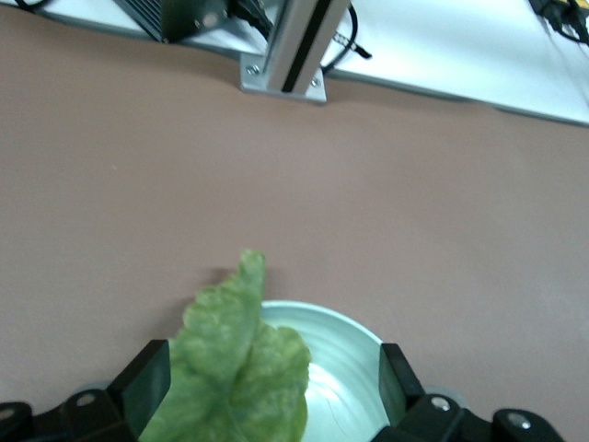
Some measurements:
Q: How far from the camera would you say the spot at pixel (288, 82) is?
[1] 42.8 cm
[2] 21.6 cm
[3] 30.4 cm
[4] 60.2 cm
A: [3]
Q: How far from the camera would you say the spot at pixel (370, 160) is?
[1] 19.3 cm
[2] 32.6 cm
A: [2]
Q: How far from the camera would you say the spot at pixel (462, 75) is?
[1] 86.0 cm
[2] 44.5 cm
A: [2]
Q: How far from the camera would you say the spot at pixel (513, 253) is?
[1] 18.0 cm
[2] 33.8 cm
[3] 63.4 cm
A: [2]
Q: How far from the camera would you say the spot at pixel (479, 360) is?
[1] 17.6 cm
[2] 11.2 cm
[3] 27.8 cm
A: [3]
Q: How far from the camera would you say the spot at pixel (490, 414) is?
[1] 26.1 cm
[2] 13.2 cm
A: [1]
